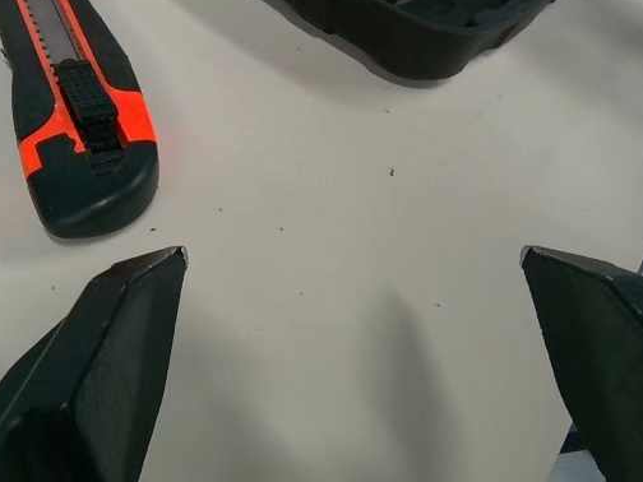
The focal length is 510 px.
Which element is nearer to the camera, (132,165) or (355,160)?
(132,165)

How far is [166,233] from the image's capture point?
0.149 meters

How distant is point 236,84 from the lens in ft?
0.623

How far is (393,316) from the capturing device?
0.152 meters

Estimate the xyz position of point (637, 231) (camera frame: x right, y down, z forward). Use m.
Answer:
(0.127, -0.004, 0.203)

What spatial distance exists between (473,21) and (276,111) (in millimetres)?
96

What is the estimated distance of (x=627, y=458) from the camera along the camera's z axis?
7.1cm

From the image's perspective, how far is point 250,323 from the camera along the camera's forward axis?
14.0 centimetres

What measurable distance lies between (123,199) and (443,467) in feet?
0.365

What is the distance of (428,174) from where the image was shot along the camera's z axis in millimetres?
189

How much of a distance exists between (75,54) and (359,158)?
10.0 cm

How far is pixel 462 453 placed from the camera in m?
0.134

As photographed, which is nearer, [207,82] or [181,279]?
[181,279]

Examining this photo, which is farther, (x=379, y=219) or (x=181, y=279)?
(x=379, y=219)

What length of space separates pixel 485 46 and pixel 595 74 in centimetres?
8.7

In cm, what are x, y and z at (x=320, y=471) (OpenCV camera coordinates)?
(0.0, 5.6, 12.3)

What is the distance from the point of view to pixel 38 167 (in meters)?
0.134
